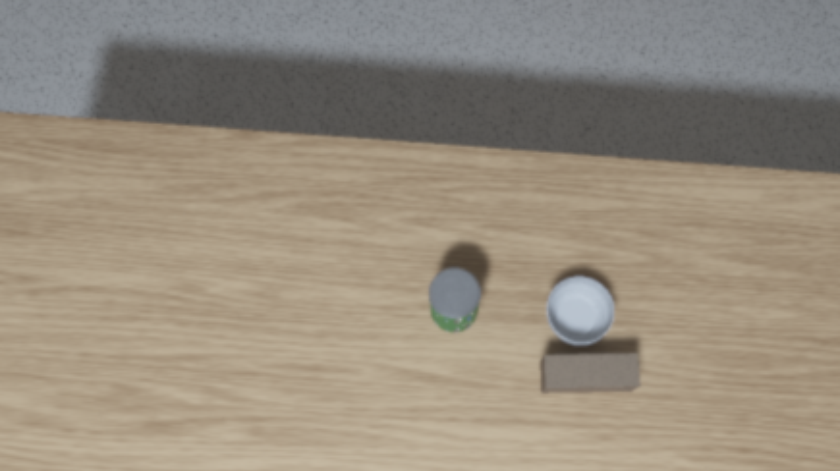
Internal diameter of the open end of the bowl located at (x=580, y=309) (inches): 3.9
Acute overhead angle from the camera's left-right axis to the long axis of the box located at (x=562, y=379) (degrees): 0
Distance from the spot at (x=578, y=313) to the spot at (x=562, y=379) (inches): 5.0
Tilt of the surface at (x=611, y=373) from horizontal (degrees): 0
